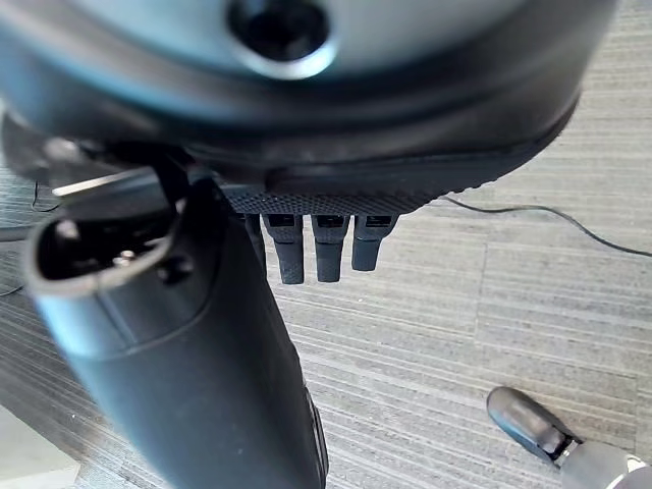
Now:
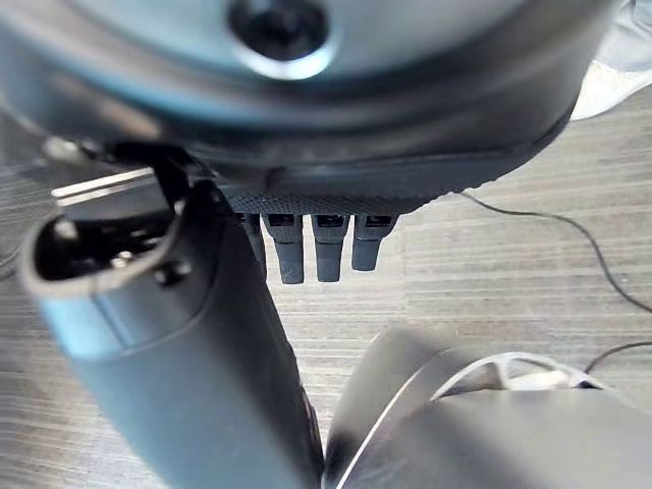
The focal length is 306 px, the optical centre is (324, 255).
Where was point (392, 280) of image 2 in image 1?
[455, 295]
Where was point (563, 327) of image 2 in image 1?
[644, 386]
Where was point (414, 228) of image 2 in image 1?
[490, 244]
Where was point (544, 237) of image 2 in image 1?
[644, 282]
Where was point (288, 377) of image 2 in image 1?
on the gripper
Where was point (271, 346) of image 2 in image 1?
on the gripper
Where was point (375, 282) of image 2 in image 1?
[436, 293]
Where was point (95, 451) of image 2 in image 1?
hidden
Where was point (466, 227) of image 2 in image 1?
[552, 254]
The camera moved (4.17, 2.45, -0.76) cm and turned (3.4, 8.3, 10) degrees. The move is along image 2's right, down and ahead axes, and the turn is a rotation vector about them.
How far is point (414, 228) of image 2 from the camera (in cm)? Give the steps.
Match in image 1: (490, 244)
Lens distortion: small
Without the rotation = (490, 244) rotated by (-3.4, -8.3, -10) degrees = (434, 239)
Shift in x = 434 - 414 = 20 px
Pixels from centre = 434 - 324 = 110 px
Depth = (focal length * move right - pixels from centre * move ahead) / shift = (306 * 4.17 - 110 * (-0.76)) / 20 = (1276.02 - (-83.6)) / 20 = 1359.62 / 20 = 68.0 cm
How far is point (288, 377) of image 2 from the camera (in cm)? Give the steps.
Match in image 1: it moves with the camera, so can't triangulate
Depth by eye ≈ 7.6 cm
